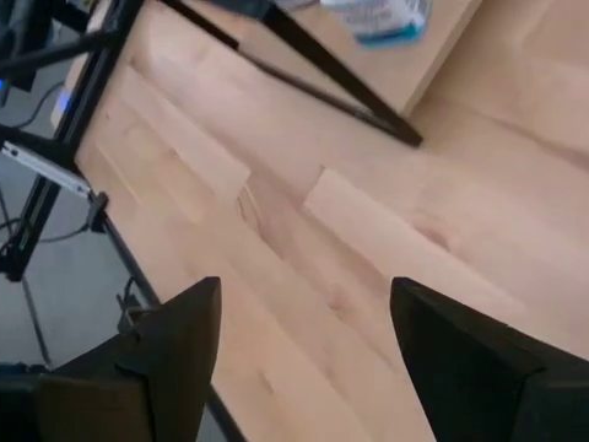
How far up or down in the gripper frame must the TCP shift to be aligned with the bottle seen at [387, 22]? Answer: 9 cm up
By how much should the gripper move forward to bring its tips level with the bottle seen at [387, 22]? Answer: 19 cm
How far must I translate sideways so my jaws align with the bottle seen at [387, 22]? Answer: 6 cm to the right
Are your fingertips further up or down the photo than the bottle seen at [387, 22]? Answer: down
